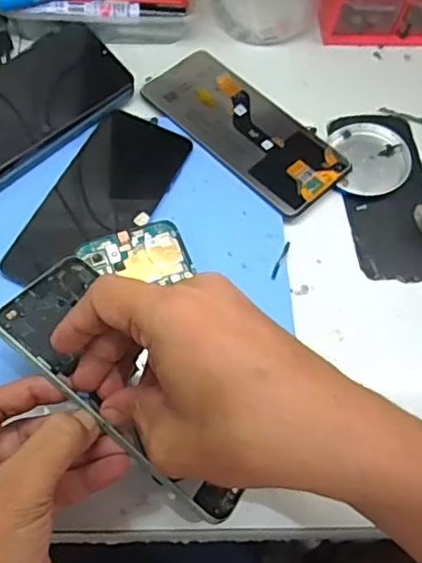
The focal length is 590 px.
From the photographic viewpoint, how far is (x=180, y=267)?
394 mm

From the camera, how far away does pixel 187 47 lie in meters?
0.505

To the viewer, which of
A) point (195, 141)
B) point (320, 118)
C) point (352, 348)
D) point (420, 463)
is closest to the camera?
point (420, 463)

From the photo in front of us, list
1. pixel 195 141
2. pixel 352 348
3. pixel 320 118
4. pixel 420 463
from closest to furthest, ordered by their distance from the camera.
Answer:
pixel 420 463, pixel 352 348, pixel 195 141, pixel 320 118

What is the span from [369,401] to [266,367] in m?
0.049

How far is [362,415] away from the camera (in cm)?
24.3

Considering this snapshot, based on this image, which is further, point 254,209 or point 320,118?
point 320,118

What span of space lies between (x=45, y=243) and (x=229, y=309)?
18.10 inches

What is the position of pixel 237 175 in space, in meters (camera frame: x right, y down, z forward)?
(0.019, -0.080, 0.448)

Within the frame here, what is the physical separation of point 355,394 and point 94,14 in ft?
1.231

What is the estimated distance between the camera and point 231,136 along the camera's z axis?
0.463 metres

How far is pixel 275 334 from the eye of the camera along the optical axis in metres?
0.254

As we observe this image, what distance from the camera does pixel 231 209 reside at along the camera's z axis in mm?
435

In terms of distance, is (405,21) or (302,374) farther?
(405,21)

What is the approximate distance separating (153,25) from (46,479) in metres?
0.375

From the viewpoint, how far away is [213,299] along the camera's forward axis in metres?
0.247

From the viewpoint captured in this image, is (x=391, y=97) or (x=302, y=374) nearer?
(x=302, y=374)

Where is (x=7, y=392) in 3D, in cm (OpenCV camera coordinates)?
(-10.6, 5.8, 30.0)

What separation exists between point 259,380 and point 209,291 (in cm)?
4.2

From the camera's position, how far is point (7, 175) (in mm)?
420

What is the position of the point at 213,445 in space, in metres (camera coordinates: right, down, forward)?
(0.001, 0.066, 0.238)

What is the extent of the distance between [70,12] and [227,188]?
0.636 feet

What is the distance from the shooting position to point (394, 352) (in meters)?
0.407
